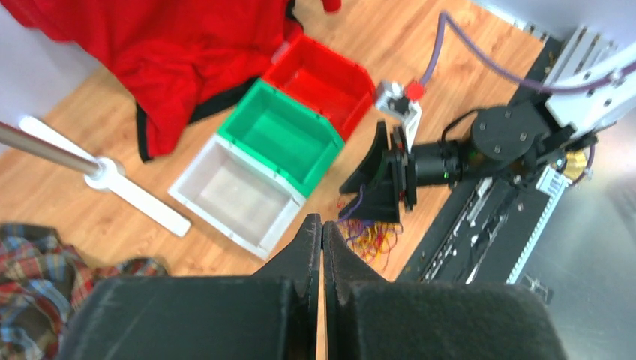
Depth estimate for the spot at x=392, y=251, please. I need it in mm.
558 millimeters
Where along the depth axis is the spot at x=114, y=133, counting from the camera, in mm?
603 millimeters
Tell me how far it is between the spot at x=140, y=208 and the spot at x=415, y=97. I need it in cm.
47 centimeters
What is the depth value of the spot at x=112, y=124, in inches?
24 inches
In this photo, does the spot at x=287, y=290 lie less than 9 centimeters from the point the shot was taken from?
yes
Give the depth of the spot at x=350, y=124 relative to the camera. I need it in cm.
58 centimeters
